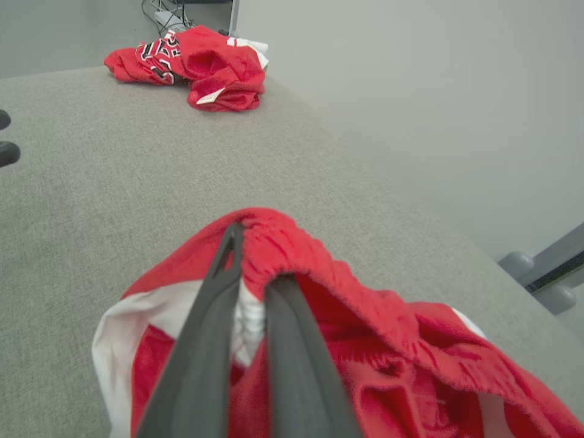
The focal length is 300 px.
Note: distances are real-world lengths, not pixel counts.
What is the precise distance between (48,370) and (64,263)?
7.1 cm

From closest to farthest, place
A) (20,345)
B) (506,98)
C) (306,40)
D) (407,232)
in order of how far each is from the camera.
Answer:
(20,345) → (407,232) → (506,98) → (306,40)

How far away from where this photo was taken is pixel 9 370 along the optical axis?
0.15 metres

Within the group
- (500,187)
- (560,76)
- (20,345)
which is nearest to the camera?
(20,345)

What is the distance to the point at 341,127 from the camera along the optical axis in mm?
752

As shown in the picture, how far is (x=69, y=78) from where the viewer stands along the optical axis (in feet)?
1.15

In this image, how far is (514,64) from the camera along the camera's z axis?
472 millimetres

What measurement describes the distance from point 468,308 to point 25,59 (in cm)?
186.4

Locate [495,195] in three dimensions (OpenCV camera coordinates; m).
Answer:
(0.350, -0.041, 0.552)

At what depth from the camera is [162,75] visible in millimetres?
368

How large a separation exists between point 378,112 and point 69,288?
653mm

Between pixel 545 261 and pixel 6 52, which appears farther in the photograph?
pixel 6 52

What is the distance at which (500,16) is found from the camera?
1.520ft

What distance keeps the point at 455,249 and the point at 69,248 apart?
0.35 m

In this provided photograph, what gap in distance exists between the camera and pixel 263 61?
411 millimetres

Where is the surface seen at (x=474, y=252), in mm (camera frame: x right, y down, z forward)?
(191, 35, 334)

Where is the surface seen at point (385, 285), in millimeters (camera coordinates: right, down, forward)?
(75, 54, 253)

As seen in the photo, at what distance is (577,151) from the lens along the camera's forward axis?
453 millimetres

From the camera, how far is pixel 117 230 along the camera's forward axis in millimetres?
215

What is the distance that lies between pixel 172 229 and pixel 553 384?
31.9 cm

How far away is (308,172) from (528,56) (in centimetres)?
39.7

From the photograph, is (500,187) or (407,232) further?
(500,187)

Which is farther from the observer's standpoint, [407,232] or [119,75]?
[119,75]
